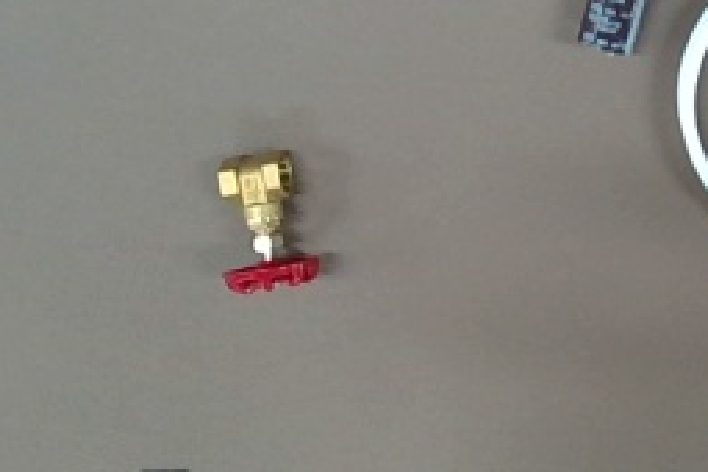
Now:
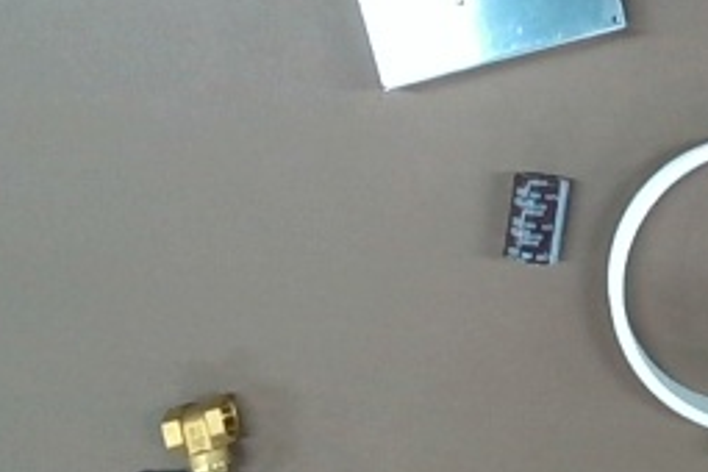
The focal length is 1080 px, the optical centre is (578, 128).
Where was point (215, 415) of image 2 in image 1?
[271, 169]
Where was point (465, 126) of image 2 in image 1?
out of view
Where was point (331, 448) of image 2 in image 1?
[384, 214]
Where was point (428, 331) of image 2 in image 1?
[492, 109]
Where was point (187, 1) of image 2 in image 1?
out of view
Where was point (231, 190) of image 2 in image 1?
out of view
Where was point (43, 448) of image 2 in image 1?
[98, 183]
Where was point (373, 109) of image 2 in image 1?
out of view
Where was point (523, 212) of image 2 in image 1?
out of view
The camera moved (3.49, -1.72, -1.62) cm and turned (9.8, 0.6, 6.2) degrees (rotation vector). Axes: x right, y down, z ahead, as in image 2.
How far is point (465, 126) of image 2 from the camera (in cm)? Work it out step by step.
Same point in image 1: out of view, so can't triangulate
Depth ≈ 59.9 cm
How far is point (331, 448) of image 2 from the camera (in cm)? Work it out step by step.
Same point in image 1: (384, 214)
Lens distortion: small
With the camera's turn undone = (384, 214) rotated by (-9.8, -0.6, -6.2) degrees = (387, 426)
Disparity in x = 387 - 331 = 56 px
Pixels from centre = 387 - 578 = -191 px
Depth = (focal length × move right - pixels from centre × move ahead) / disparity = (1080 × 3.49 - (-191) × (-1.62)) / 56 = (3769.2 - 309.42) / 56 = 3459.78 / 56 = 61.8 cm
